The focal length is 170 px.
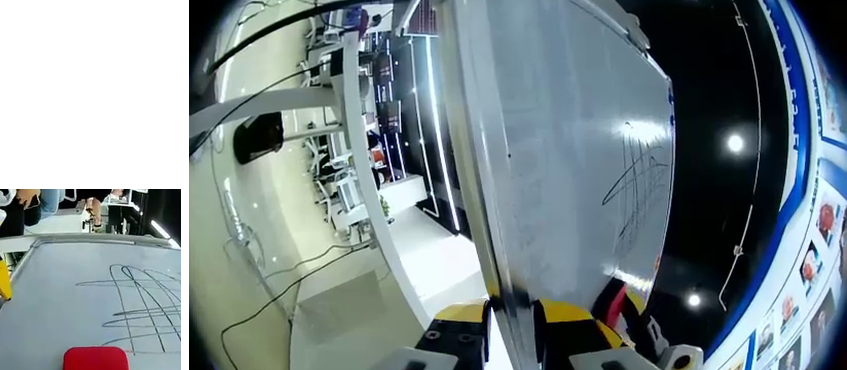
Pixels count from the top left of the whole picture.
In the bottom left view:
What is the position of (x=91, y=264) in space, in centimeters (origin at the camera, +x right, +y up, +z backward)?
(0.1, 2.5, -27.5)

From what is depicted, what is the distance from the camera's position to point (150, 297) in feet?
0.677

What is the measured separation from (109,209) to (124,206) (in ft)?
1.565

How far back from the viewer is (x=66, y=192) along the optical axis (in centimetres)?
192.9

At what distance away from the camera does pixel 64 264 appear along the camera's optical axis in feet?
0.898

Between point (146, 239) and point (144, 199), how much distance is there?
4.686 meters

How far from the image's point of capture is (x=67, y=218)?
66.88 inches

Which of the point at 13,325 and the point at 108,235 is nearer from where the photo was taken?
the point at 13,325

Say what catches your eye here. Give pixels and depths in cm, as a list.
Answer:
- whiteboard [60, 326]: 16.6 cm

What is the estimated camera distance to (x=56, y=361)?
132 millimetres

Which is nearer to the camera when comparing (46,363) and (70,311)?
(46,363)

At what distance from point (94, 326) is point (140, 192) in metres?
5.121

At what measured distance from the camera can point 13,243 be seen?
35.2 cm

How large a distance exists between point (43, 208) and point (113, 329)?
1366 mm

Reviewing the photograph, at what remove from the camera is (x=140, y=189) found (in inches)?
160.30

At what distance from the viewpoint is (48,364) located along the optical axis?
0.422ft

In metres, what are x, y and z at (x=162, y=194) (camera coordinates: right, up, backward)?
(1.685, 2.092, -3.438)

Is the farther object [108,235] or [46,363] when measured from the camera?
[108,235]
